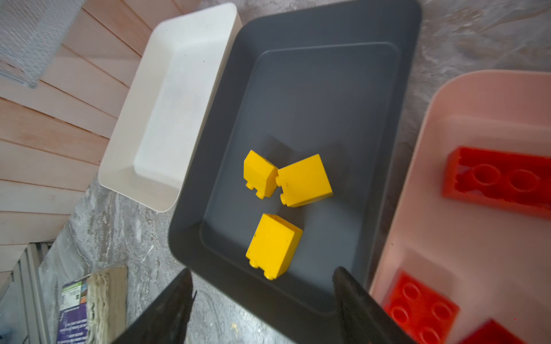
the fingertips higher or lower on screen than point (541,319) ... Higher.
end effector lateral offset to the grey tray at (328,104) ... 2.9 inches right.
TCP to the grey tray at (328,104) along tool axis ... 5.9 inches.
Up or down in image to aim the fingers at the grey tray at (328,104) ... Up.
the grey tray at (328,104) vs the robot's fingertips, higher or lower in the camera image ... Higher.
